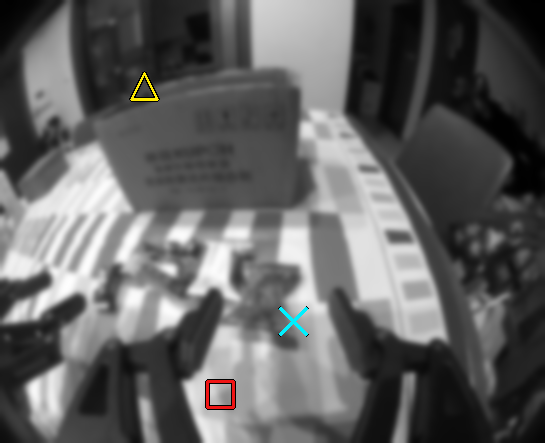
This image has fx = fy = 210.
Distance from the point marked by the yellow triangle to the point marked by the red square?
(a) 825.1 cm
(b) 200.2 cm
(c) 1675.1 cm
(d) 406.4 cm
b
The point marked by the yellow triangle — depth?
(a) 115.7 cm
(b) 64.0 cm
a
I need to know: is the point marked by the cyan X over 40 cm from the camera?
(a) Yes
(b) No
b
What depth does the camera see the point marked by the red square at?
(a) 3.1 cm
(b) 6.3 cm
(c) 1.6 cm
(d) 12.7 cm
d
